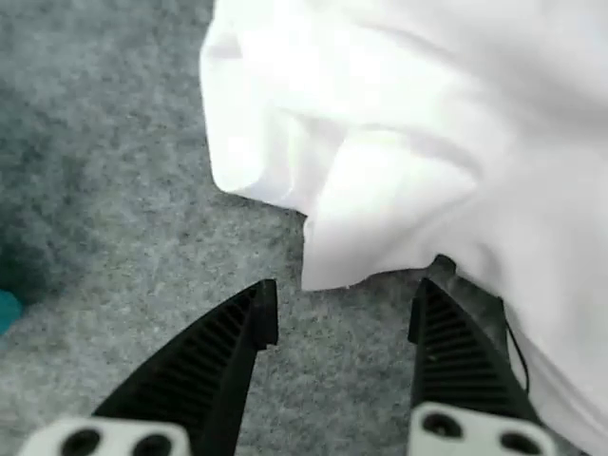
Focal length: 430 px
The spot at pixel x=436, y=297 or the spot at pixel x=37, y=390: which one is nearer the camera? the spot at pixel x=436, y=297
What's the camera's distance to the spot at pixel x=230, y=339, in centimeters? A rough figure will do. approx. 10 centimeters
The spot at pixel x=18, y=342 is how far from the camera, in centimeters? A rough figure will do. approx. 15 centimeters
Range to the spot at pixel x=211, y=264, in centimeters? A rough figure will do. approx. 14 centimeters
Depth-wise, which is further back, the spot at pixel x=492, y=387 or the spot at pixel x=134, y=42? the spot at pixel x=134, y=42
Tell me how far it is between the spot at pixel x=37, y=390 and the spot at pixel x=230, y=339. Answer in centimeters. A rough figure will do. approx. 10 centimeters
